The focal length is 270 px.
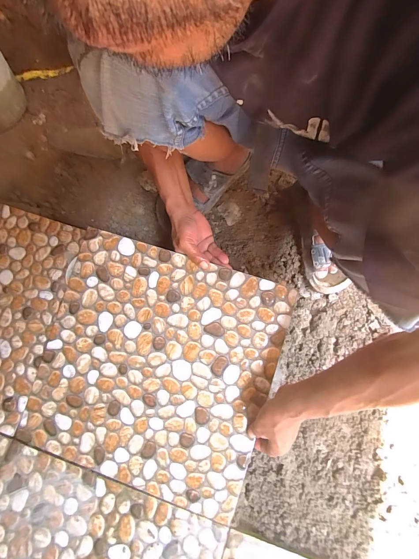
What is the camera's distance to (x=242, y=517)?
473 millimetres

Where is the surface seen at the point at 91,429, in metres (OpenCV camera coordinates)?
(-0.206, 0.261, 0.473)

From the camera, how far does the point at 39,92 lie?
0.703 meters

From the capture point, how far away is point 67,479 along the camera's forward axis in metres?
0.465

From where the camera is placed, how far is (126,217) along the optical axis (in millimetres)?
617

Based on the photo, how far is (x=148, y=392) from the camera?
0.469 m

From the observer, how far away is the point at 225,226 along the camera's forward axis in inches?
24.09

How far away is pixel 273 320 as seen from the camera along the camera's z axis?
460 millimetres

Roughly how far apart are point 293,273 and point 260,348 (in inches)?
7.84

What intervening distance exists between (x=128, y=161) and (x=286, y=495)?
0.751 meters

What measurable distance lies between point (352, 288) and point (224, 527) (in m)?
0.492

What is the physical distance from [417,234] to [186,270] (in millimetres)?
350

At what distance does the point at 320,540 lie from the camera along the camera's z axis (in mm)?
474

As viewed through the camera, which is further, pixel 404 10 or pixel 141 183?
pixel 141 183

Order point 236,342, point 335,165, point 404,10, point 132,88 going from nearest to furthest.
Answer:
point 404,10 → point 132,88 → point 335,165 → point 236,342

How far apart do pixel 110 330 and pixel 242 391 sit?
253 millimetres

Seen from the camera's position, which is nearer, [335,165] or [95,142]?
[335,165]

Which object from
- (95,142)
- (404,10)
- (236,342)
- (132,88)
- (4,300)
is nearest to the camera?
(404,10)

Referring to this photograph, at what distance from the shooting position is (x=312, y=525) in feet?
1.574

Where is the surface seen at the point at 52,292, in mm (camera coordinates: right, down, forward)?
(-313, 25, 541)

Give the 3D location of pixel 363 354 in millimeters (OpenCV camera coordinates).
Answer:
(187, 91, 330)

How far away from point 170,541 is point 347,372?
16.04 inches

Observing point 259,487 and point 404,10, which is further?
point 259,487
